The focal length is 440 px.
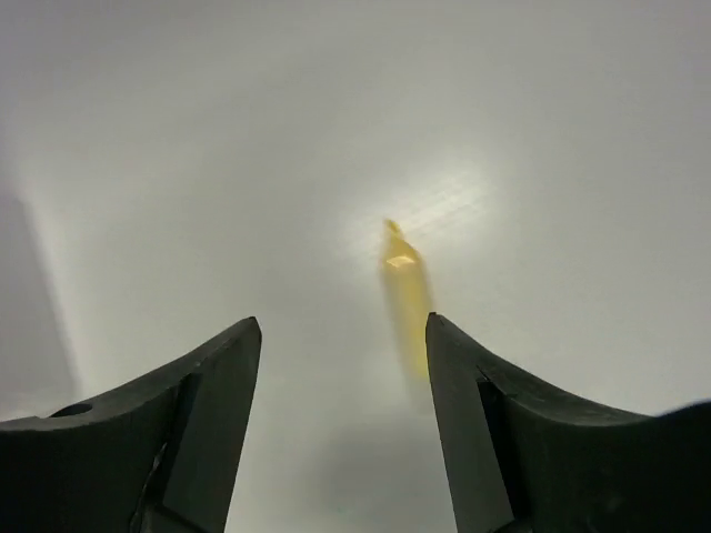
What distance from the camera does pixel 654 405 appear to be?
21.7cm

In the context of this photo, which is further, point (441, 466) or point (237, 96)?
point (237, 96)

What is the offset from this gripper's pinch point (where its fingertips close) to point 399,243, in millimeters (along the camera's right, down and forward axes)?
(28, -34, 96)

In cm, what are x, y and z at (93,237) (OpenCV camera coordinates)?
(-16.8, -2.1, 27.7)

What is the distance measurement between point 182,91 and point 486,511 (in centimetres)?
28.6

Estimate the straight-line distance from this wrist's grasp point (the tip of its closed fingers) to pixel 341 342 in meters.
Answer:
0.10

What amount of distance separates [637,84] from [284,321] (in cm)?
23.2

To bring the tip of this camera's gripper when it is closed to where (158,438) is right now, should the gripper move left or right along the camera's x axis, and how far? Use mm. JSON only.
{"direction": "left", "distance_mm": 30}

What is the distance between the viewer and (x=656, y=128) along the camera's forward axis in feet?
0.75

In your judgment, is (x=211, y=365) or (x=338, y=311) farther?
(x=338, y=311)

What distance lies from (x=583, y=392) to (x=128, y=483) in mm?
219

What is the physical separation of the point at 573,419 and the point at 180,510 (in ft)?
0.24

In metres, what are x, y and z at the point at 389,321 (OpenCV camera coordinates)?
(0.017, 0.029, 0.242)

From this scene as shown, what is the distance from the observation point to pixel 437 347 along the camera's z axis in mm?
134

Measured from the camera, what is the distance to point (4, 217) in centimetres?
27.7

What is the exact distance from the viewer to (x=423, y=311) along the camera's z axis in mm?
238

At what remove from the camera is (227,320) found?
258mm

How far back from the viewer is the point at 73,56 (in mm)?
294

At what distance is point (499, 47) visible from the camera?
248 mm

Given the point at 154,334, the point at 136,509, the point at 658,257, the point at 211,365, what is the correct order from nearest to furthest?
the point at 136,509 → the point at 211,365 → the point at 658,257 → the point at 154,334

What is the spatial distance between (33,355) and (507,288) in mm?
270

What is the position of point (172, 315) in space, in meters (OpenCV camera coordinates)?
(-0.112, 0.028, 0.264)

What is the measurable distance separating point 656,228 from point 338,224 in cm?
16.8

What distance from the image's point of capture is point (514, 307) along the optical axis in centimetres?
23.2

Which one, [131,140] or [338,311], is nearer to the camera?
[338,311]

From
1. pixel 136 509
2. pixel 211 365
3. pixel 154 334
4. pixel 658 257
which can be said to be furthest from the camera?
pixel 154 334

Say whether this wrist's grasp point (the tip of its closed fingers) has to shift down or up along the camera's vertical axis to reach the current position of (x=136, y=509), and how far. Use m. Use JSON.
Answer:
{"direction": "down", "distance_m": 0.019}
